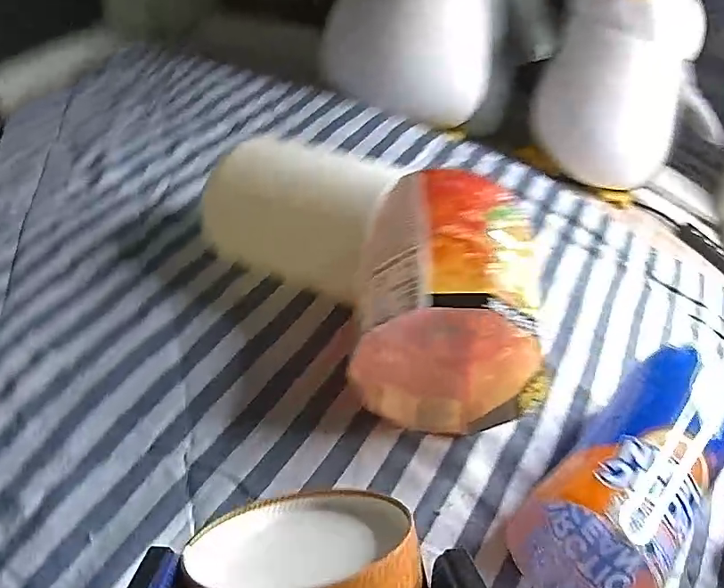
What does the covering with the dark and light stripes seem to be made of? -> Woven fabric
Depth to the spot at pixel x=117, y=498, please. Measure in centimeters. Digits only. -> 19.3
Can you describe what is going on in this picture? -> Several items sit on a cloth with dark and white stripes, including a pale cylinder, a container with a red and orange label, and a blue and orange item at the right. A round, open-topped object with an orange-brown side and a white inside is at the bottom, between the dark tips of the gripper. Two white, rounded figures with yellow feet stand at the back, and the picture is somewhat blurry.
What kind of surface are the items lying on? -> A striped cloth
